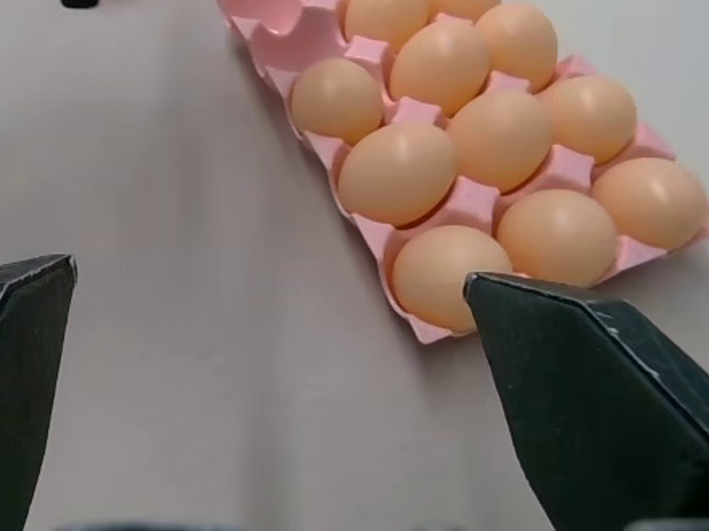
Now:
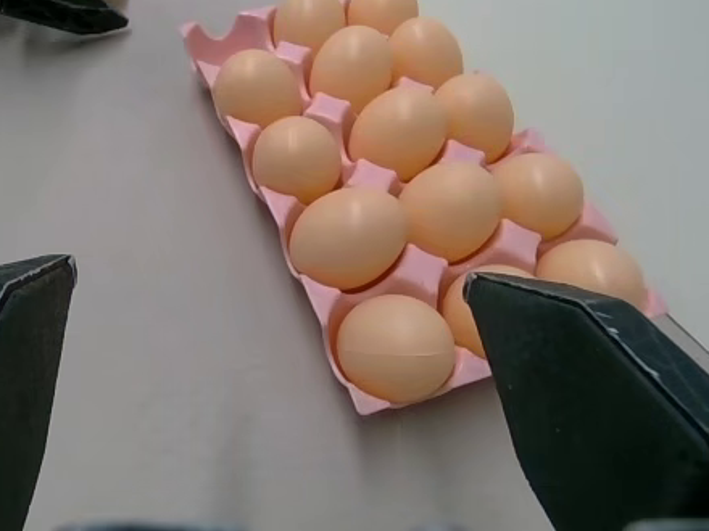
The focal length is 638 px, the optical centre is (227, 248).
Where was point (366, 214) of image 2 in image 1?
[414, 150]
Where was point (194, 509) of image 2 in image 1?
[264, 445]
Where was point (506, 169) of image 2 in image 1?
[554, 95]
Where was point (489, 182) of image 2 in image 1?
[537, 109]
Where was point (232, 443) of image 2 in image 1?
[297, 382]
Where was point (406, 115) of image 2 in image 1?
[446, 50]
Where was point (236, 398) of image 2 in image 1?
[296, 340]
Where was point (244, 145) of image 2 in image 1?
[284, 93]
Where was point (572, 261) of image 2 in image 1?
[629, 181]
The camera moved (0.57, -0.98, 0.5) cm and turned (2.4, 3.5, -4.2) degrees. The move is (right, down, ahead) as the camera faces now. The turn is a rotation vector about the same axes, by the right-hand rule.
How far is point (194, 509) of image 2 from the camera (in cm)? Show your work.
In image 1: (264, 445)
Lens distortion: small
Without the rotation = (264, 445) rotated by (-2.4, -3.5, 4.2) degrees = (210, 475)
Shift in y = 475 - 509 = -34 px
Pixels from centre = 475 - 248 = 227 px
Depth = (focal length × move down - pixels from centre × move ahead) / shift = (638 × (-0.98) - 227 × 0.5) / (-34) = (-625.24 - 113.5) / (-34) = -738.74 / (-34) = 21.7 cm
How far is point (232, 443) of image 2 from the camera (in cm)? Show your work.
In image 1: (297, 382)
Lens distortion: small
Without the rotation = (297, 382) rotated by (-2.4, -3.5, 4.2) degrees = (247, 413)
Shift in y = 413 - 443 = -30 px
Pixels from centre = 413 - 248 = 165 px
Depth = (focal length × move down - pixels from centre × move ahead) / shift = (638 × (-0.98) - 165 × 0.5) / (-30) = (-625.24 - 82.5) / (-30) = -707.74 / (-30) = 23.6 cm
